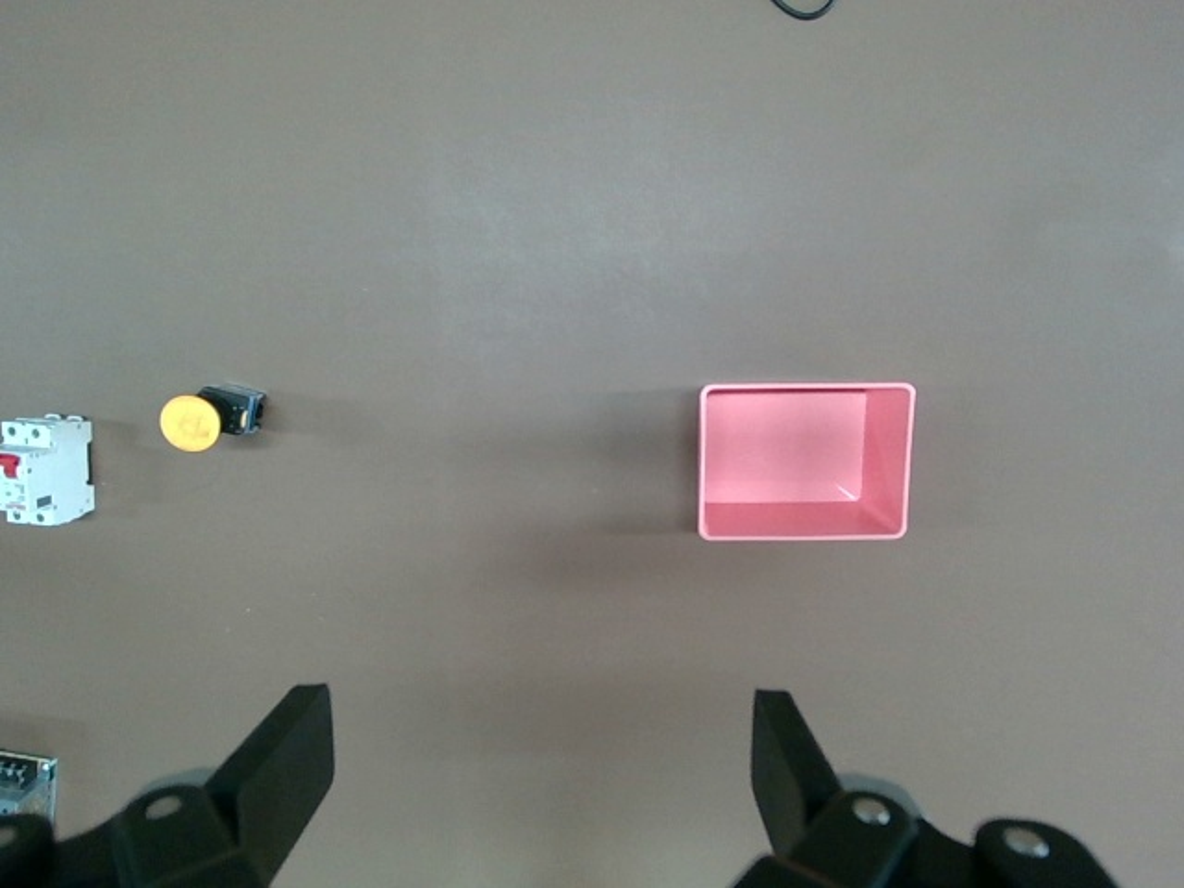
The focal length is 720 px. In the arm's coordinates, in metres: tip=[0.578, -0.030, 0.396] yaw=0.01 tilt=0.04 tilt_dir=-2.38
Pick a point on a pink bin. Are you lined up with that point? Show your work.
Pink bin: at (803, 461)
Where the gripper would land: (592, 450)
Offset right in the picture ≈ 0.163 m
Offset up in the picture ≈ -0.011 m
Picture right, in the arm's axes = (cos(yaw), sin(yaw)) = (cos(0.01), sin(0.01)) = (1.000, 0.010)
Picture up, in the arm's axes = (-sin(yaw), cos(yaw)) = (-0.010, 1.000)
Move = offset right * picture right + offset up * picture up = 0.163 * (1.000, 0.010) + (-0.011) * (-0.010, 1.000) = (0.163, -0.009) m
Goal = tip + move = (0.578, -0.030) + (0.163, -0.009) = (0.741, -0.039) m
Length of the move = sqrt(0.163^2 + (-0.009)^2) = 0.163 m
Lined up (within 0.02 m)? 0.163 >= 0.02, so no
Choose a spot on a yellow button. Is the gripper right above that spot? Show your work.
Yellow button: at (191, 424)
Where the gripper would land: (592, 450)
Offset right in the picture ≈ -0.270 m
Offset up in the picture ≈ 0.031 m
Picture right, in the arm's axes = (cos(yaw), sin(yaw)) = (cos(0.01), sin(0.01)) = (1.000, 0.010)
Picture up, in the arm's axes = (-sin(yaw), cos(yaw)) = (-0.010, 1.000)
Move = offset right * picture right + offset up * picture up = -0.270 * (1.000, 0.010) + 0.031 * (-0.010, 1.000) = (-0.270, 0.028) m
Goal = tip + move = (0.578, -0.030) + (-0.270, 0.028) = (0.308, -0.002) m
Length of the move = sqrt((-0.270)^2 + 0.028^2) = 0.271 m
Lined up (within 0.02 m)? 0.271 >= 0.02, so no
